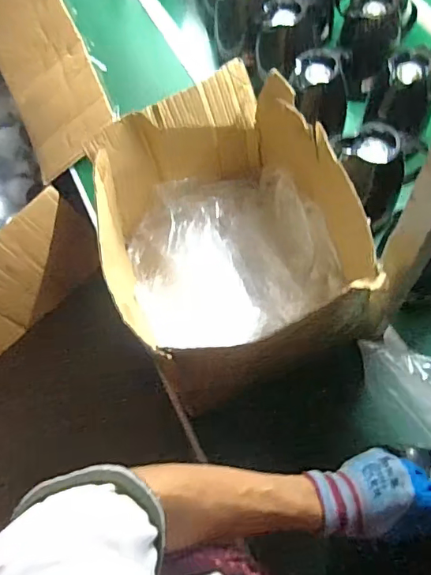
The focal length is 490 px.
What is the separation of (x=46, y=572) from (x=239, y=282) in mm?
608

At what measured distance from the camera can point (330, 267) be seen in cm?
75.8

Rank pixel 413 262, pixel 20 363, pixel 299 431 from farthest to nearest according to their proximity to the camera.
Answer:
1. pixel 20 363
2. pixel 299 431
3. pixel 413 262

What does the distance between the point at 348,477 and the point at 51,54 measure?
0.98 m

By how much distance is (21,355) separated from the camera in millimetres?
1195

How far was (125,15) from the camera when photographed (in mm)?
1113

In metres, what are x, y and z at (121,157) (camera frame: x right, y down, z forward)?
(-0.145, -0.202, 0.754)

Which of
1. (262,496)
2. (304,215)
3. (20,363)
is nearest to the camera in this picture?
(262,496)

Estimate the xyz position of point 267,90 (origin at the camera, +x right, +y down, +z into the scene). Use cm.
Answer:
(7.7, -29.5, 71.4)

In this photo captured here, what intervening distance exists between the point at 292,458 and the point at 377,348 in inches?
7.62

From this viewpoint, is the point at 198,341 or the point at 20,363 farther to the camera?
the point at 20,363

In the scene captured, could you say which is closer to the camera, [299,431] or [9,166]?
[299,431]

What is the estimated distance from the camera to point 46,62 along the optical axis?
40.60 inches

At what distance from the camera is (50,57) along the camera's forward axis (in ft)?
3.37

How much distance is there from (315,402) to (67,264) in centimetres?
67.4

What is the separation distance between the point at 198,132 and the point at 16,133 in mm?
658

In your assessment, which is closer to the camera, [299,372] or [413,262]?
[413,262]

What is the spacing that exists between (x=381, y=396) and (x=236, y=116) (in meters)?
0.47

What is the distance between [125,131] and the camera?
2.335 ft

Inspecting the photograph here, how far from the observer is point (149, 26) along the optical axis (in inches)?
44.19

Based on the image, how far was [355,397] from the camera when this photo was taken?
27.29 inches

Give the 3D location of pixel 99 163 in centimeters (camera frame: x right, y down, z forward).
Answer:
(-16.1, -17.5, 68.1)

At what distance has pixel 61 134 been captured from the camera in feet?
3.29
